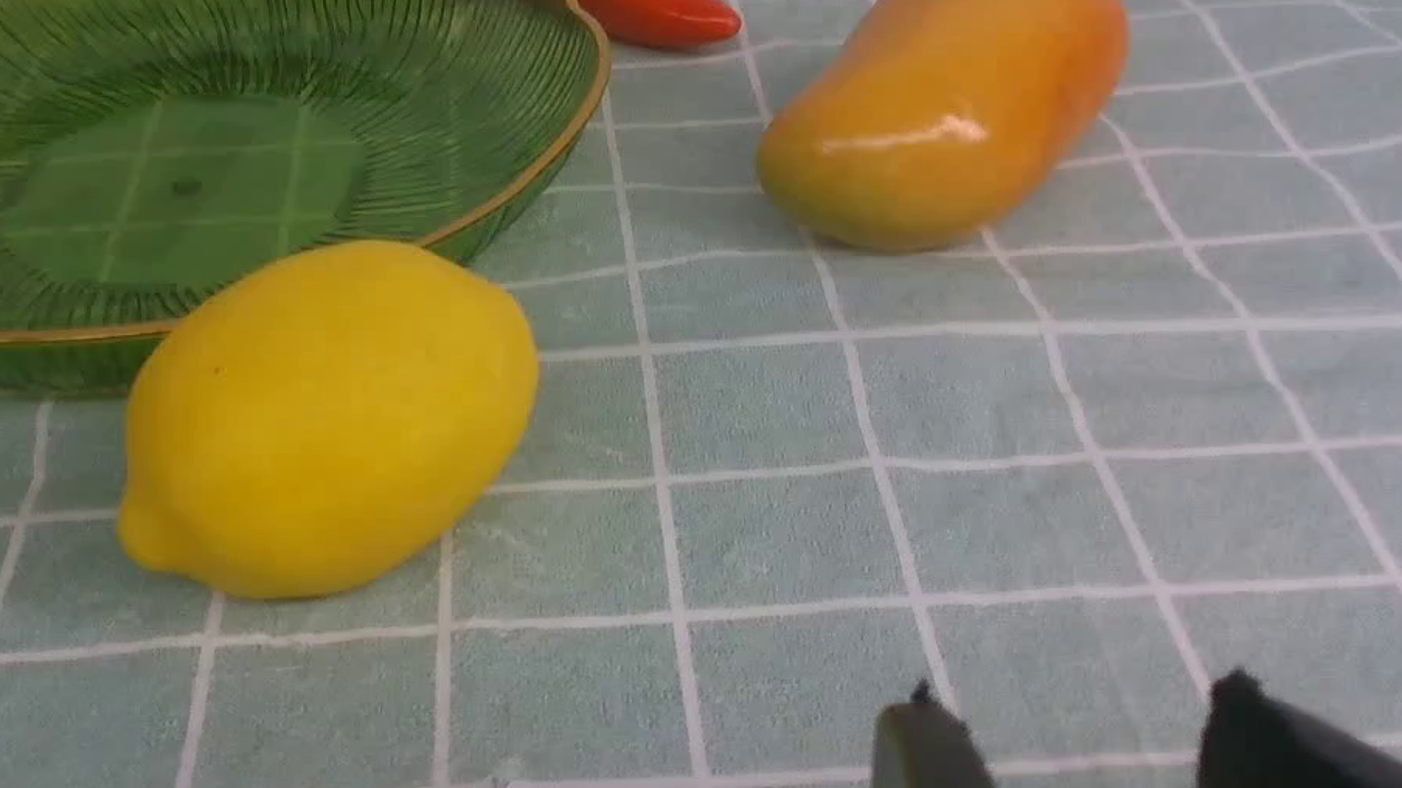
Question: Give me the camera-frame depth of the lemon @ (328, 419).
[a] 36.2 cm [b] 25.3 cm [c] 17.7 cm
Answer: [b]

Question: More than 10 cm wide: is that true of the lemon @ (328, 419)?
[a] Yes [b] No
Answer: [b]

